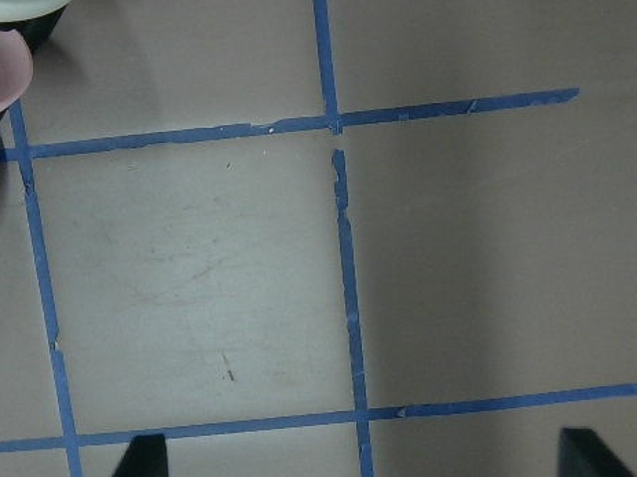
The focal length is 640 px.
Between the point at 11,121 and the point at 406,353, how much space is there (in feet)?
1.173

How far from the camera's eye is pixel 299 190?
493mm

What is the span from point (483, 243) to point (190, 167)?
0.773 ft

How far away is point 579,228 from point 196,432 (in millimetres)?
348

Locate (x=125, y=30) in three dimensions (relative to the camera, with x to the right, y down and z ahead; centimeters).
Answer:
(-14.4, -15.5, 46.9)

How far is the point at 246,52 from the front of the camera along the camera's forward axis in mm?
473

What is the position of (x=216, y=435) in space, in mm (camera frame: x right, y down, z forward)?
(-84, 162, 531)

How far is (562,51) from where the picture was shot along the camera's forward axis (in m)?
0.472

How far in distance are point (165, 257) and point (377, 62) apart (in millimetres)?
223

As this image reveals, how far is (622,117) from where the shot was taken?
48.1 centimetres

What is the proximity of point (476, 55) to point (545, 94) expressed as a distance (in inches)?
2.34

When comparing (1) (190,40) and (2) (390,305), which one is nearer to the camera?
(1) (190,40)

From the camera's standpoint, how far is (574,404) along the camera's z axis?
52.7 centimetres

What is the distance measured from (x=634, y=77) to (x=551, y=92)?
6.3cm

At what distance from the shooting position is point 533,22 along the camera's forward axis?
468 millimetres

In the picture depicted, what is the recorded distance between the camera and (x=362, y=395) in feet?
1.723

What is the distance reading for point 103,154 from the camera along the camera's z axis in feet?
1.596

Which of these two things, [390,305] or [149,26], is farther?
[390,305]

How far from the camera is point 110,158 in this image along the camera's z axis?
0.487 m

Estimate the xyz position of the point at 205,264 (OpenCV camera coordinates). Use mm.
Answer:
(-89, 21, 504)
